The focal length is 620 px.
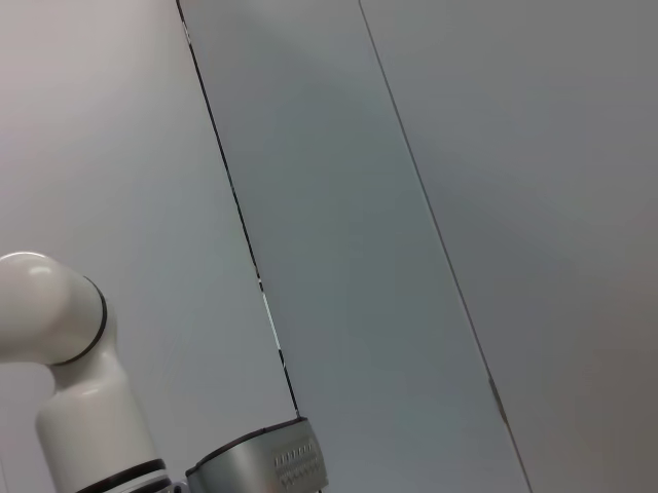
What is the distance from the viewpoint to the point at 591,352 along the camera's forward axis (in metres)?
0.567

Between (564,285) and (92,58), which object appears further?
(92,58)

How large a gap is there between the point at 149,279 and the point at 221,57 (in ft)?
1.299

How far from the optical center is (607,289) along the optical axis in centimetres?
54.8

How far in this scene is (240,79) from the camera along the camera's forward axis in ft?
3.326

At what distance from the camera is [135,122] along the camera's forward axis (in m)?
1.019

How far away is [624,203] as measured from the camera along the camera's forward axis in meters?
0.525

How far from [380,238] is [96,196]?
0.453 metres

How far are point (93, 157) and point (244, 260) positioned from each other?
0.921 ft

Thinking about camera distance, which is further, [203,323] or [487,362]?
[203,323]

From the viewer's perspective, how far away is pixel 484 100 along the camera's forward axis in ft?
2.061

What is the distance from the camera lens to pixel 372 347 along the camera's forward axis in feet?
2.687

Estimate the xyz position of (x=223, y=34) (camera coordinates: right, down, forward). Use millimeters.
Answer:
(-186, -355, 1040)

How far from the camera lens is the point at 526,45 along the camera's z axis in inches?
22.93

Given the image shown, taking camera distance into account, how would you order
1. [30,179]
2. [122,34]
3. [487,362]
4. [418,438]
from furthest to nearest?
1. [122,34]
2. [30,179]
3. [418,438]
4. [487,362]

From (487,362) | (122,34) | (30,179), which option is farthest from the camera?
(122,34)

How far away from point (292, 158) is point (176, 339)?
319mm

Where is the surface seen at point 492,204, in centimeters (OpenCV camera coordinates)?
(16.0, -4.4, 63.4)

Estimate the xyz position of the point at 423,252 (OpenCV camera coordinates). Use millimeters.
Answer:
(101, 5, 723)

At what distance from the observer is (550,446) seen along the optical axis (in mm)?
615

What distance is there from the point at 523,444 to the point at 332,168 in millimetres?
417

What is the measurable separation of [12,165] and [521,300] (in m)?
0.724

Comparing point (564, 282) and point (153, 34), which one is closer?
point (564, 282)
